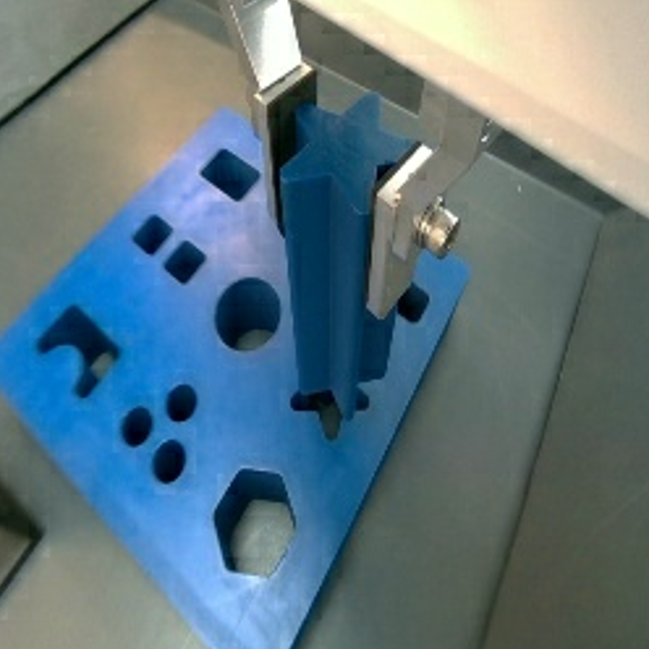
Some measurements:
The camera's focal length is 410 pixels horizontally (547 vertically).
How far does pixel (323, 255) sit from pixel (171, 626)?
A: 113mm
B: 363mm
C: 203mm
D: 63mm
C
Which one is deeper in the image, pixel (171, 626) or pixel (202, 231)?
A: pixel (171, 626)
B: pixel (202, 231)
B
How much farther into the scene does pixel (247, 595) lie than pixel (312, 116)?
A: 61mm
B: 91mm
A
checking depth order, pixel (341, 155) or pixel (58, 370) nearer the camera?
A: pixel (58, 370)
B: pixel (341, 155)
B
